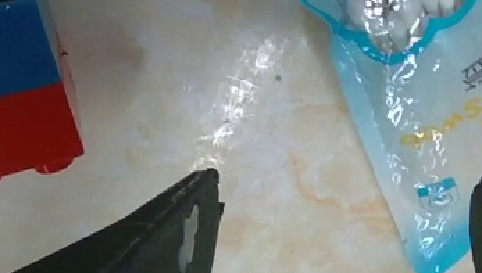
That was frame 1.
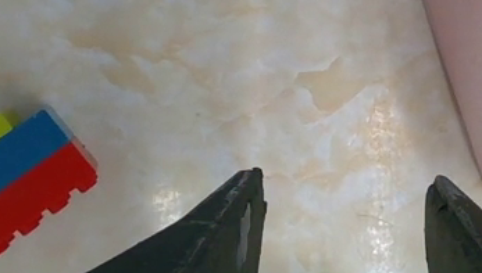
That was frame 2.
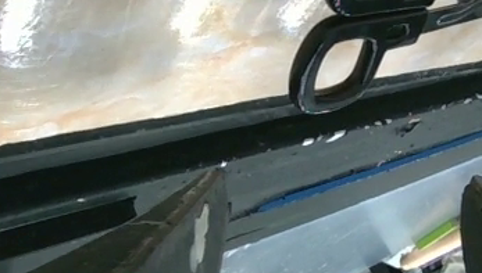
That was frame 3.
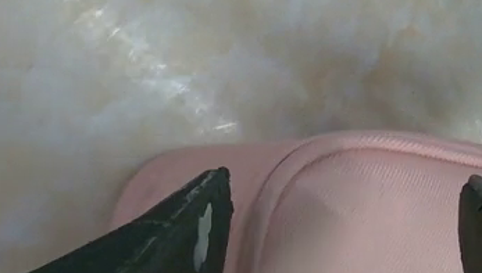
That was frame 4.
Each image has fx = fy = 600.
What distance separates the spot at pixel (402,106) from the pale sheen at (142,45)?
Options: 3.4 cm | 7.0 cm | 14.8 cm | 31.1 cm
14.8 cm

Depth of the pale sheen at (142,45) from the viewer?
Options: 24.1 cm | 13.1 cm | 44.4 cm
24.1 cm

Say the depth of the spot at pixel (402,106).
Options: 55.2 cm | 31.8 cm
31.8 cm

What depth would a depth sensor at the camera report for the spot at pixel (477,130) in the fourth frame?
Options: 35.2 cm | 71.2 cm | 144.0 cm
35.2 cm

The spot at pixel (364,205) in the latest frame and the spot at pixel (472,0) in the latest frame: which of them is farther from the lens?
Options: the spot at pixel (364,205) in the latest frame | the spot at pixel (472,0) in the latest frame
the spot at pixel (472,0) in the latest frame

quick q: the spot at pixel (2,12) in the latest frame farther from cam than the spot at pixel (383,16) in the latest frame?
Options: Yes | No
No

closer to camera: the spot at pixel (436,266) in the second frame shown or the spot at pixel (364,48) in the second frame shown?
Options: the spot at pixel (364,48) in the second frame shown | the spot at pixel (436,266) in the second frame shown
the spot at pixel (436,266) in the second frame shown

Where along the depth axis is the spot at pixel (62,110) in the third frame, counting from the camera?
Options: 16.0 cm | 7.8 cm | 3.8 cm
16.0 cm

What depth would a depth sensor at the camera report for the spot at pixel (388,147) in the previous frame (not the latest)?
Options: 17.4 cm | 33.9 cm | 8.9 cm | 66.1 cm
33.9 cm

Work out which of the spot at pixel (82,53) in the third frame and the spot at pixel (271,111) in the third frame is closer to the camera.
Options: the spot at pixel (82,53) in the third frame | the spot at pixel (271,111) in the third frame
the spot at pixel (82,53) in the third frame

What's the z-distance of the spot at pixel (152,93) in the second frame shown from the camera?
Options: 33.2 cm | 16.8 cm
33.2 cm

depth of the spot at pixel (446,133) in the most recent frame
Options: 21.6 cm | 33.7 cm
33.7 cm

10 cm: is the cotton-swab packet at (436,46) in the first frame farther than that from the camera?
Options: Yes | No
Yes

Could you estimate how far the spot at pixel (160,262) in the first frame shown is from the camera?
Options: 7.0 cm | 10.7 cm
10.7 cm

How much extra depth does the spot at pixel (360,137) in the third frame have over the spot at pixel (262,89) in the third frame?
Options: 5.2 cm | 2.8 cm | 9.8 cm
9.8 cm

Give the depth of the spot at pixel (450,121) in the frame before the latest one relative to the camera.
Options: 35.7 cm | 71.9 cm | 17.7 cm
35.7 cm

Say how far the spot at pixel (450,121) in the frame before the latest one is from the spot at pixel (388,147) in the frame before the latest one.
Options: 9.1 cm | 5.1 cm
5.1 cm

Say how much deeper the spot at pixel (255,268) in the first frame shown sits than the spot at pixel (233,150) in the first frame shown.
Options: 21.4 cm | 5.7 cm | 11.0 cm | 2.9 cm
2.9 cm

